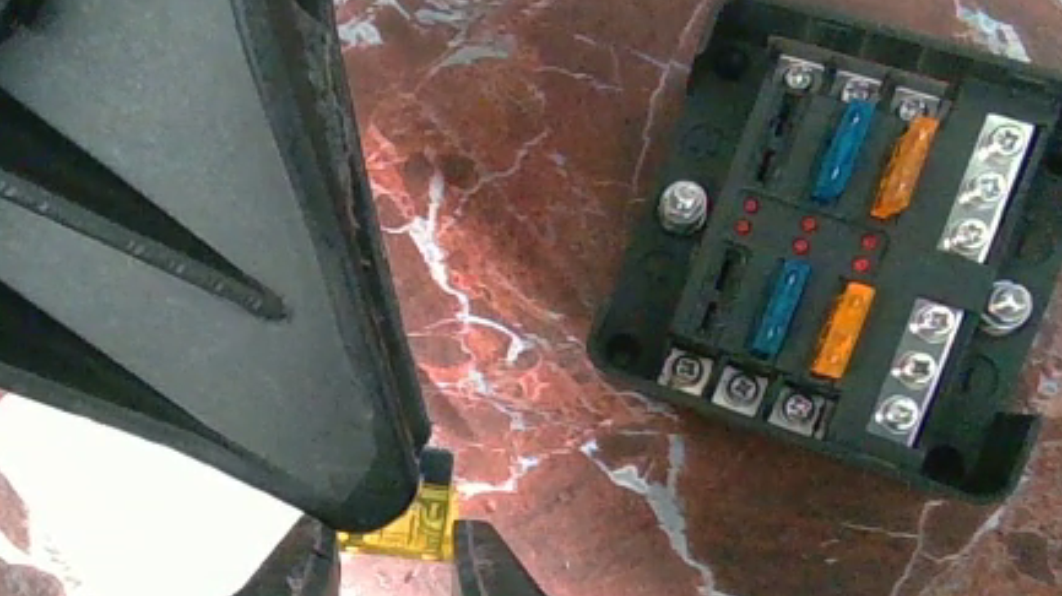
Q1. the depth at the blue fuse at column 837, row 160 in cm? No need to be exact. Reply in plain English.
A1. Roughly 19cm from the viewpoint.

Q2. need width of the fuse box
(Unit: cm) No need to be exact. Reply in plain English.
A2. About 8cm.

